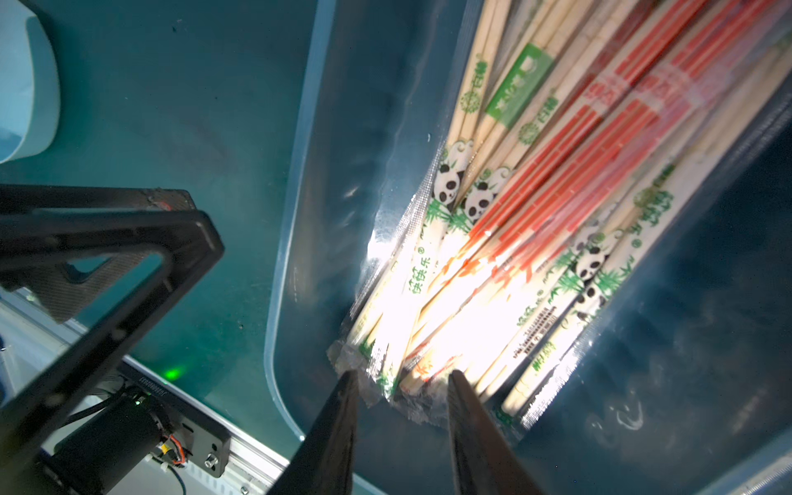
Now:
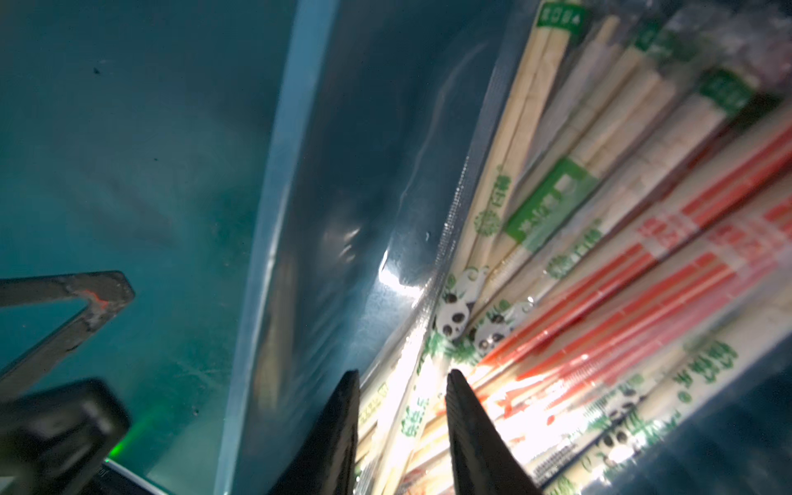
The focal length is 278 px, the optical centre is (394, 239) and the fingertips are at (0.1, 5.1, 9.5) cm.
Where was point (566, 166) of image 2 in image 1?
[529, 50]
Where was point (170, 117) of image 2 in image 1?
[229, 62]
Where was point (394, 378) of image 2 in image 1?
[402, 252]
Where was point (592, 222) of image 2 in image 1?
[550, 91]
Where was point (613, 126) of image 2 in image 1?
[562, 12]
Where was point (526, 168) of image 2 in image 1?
[499, 54]
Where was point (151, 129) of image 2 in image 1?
[214, 73]
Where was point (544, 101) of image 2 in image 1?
[510, 3]
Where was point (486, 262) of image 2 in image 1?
[471, 136]
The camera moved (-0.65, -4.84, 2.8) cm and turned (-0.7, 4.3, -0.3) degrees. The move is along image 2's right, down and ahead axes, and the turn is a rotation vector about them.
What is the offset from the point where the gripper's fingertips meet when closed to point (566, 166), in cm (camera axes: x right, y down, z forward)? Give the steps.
Match in image 1: (529, 50)
Lens distortion: small, but non-square pixels can throw off triangulation
Estimated depth ≈ 8.1 cm
Right of the camera = (x - centre x) × depth / focal length = (566 - 394) × 8.1 / 278 = 5.0 cm
Down from the camera = (y - centre y) × depth / focal length = (166 - 239) × 8.1 / 278 = -2.1 cm
Offset = (right, down, depth) - fingertips = (5.0, -2.1, 8.1) - (0.1, 5.1, 9.5) = (4.9, -7.2, -1.4) cm
Is that point where the fingertips would close? no
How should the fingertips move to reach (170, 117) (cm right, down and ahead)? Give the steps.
Match in image 1: (229, 62)
Lens distortion: small, but non-square pixels can throw off triangulation
Estimated depth ≈ 12.8 cm
Right of the camera ≈ -10.4 cm
Down from the camera ≈ -5.2 cm
Offset = (right, down, depth) - fingertips = (-10.4, -5.2, 12.8) - (0.1, 5.1, 9.5) = (-10.5, -10.3, 3.3) cm
Is that point where the fingertips would close? no
